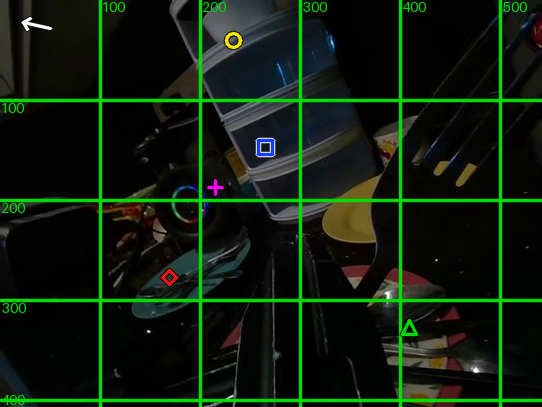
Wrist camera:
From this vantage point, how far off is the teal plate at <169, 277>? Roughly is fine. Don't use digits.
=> sixty centimetres
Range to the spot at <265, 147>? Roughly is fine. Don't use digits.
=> sixty-one centimetres
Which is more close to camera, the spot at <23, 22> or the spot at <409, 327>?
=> the spot at <409, 327>
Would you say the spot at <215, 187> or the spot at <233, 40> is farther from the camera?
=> the spot at <215, 187>
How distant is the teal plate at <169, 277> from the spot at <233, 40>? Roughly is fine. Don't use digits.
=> forty centimetres
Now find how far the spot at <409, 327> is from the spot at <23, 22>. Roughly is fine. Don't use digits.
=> one hundred three centimetres
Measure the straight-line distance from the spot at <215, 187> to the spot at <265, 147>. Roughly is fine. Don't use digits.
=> eleven centimetres
